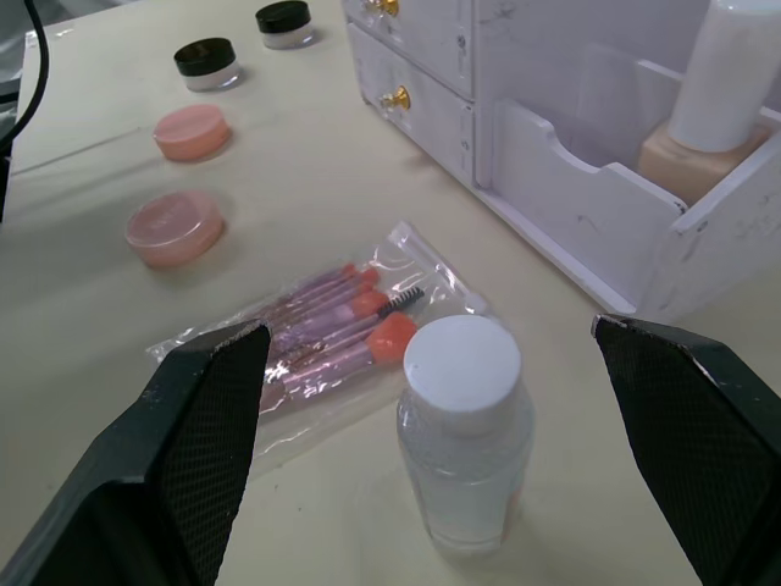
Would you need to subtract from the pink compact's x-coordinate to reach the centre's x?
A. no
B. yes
A
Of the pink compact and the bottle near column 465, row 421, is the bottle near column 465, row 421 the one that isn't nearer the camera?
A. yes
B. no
B
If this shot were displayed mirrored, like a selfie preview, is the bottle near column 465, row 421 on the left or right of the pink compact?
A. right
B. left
B
